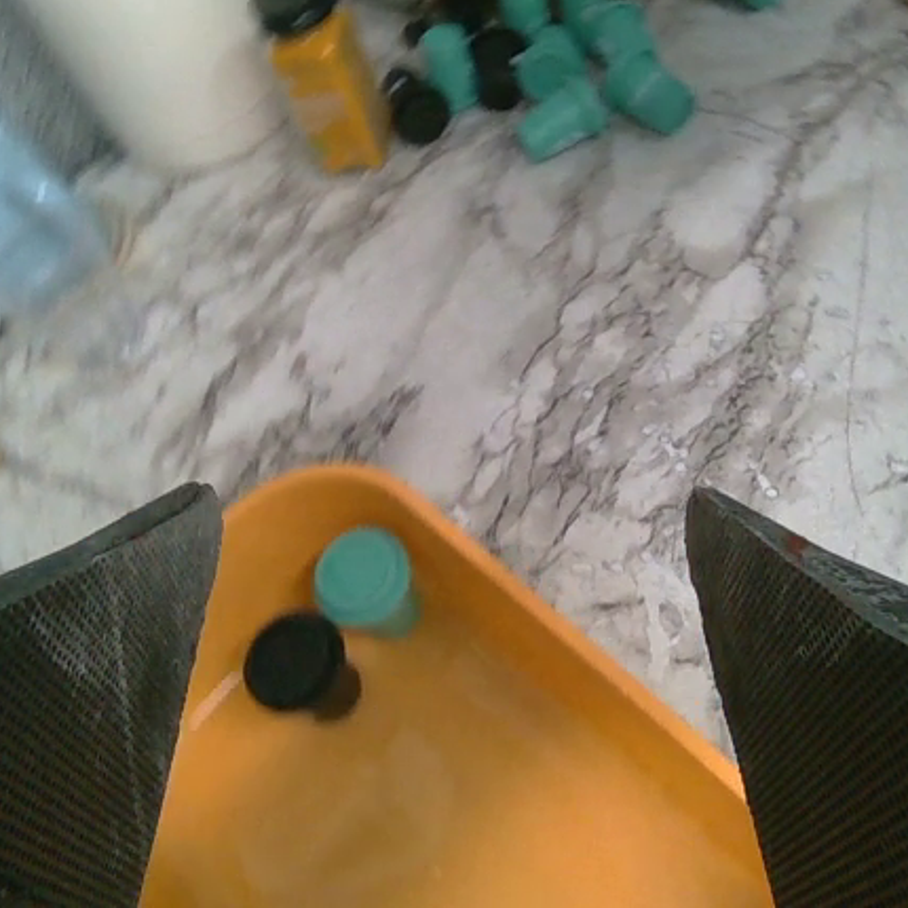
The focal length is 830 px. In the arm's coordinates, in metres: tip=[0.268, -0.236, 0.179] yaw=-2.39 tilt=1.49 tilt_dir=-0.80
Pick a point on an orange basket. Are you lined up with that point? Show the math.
Orange basket: at (596, 750)
Where the gripper would land if it went straight down: (549, 732)
Gap right in the image ≈ 0.017 m
Gap up in the image ≈ -0.007 m
Image right, in the arm's axes = (cos(yaw), sin(yaw)) = (cos(-2.39), sin(-2.39)) = (-0.731, -0.683)
Image up, in the arm's axes = (-sin(yaw), cos(yaw)) = (0.683, -0.731)
Move = gap right × image right + gap up × image up = 0.017 × (-0.731, -0.683) + (-0.007) × (0.683, -0.731) = (-0.017, -0.006) m
Goal = tip + move = (0.268, -0.236) + (-0.017, -0.006) = (0.251, -0.242) m
Distance to move = √((-0.017)² + (-0.006)²) = 0.018 m
Lined up (within 0.02 m)? 0.018 < 0.02, so yes
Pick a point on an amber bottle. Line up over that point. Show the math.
Amber bottle: at (328, 85)
Where the gripper would land if it went straight down: (549, 732)
Gap right in the image ≈ -0.089 m
Gap up in the image ≈ 0.318 m
Image right, in the arm's axes = (cos(yaw), sin(yaw)) = (cos(-2.39), sin(-2.39)) = (-0.731, -0.683)
Image up, in the arm's axes = (-sin(yaw), cos(yaw)) = (0.683, -0.731)
Move = gap right × image right + gap up × image up = -0.089 × (-0.731, -0.683) + 0.318 × (0.683, -0.731) = (0.282, -0.172) m
Goal = tip + move = (0.268, -0.236) + (0.282, -0.172) = (0.550, -0.408) m
Distance to move = √(0.282² + (-0.172)²) = 0.330 m
Lined up already (within 0.02 m)? 0.330 ≥ 0.02, so no
